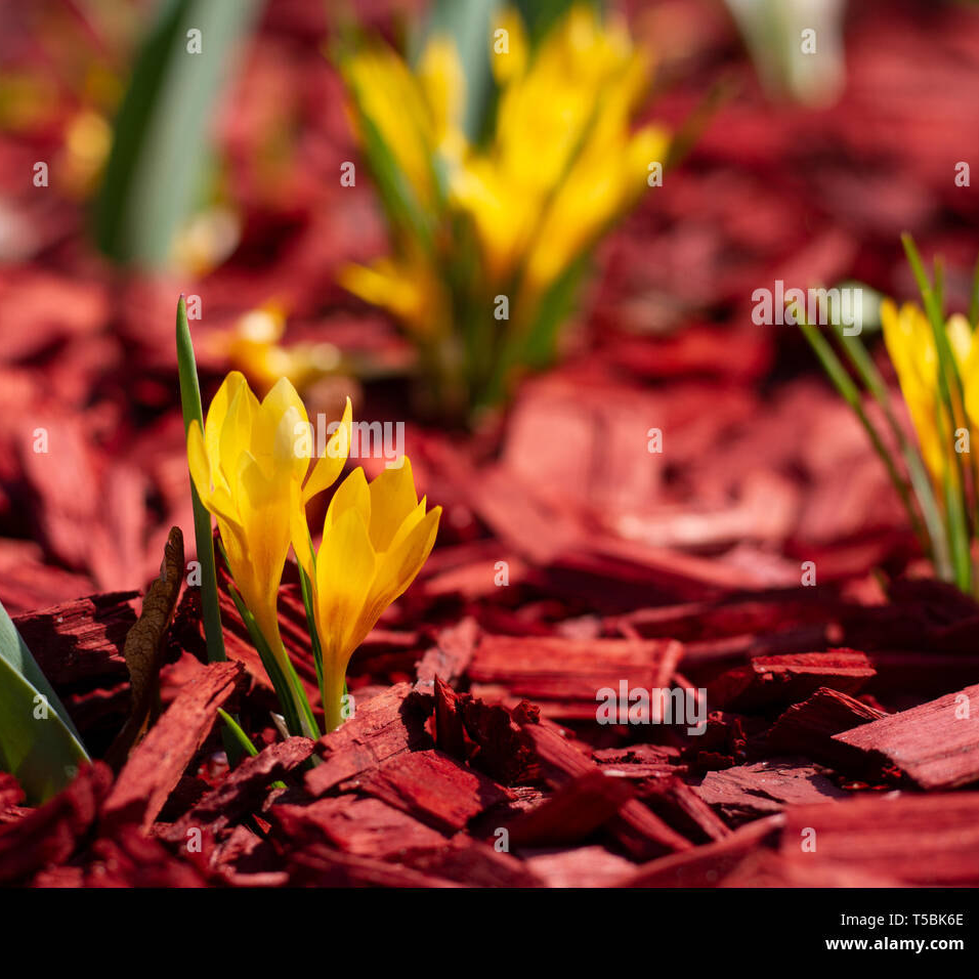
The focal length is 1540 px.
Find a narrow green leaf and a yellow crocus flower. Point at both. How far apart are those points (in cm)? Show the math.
Narrow green leaf: at (202, 516), depth ≈ 33.3 cm
Yellow crocus flower: at (261, 485), depth ≈ 31.9 cm
Offset in the image plane ≈ 1.5 cm
Depth offset = 33.3 - 31.9 = 1.4 cm
Total distance = sqrt(offset in the image plane^2 + depth offset^2) = sqrt(1.5^2 + 1.4^2) = 2.1 cm
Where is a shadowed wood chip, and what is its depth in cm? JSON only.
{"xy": [150, 650], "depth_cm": 34.1}
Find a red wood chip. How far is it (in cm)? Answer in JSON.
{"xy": [170, 747], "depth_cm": 33.7}
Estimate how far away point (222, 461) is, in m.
0.324
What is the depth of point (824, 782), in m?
0.360
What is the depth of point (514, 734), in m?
0.363
